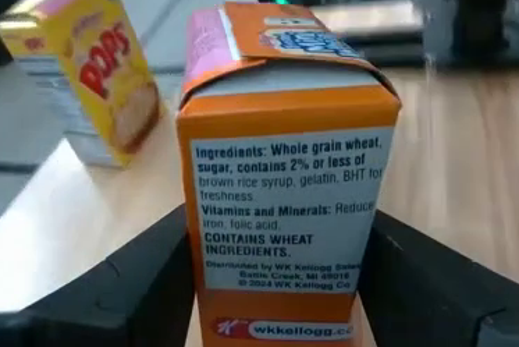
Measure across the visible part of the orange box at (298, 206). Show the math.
True size ~ 3.5 cm
Edges: (185, 191), (373, 216)
Apparent size = sqrt((373 - 185)**2 + (216 - 191)**2) = 190 px
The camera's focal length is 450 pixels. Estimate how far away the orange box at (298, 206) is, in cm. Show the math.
Distance from the camera = focal length * true size / apparent size = 450 * 3.5 / 190 = 8.3 cm
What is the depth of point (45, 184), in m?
0.34
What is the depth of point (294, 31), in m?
0.10
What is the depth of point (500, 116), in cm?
48.1
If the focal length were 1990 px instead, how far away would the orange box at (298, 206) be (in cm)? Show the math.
Distance from the camera = focal length * true size / apparent size = 1990 * 3.5 / 190 = 36.7 cm
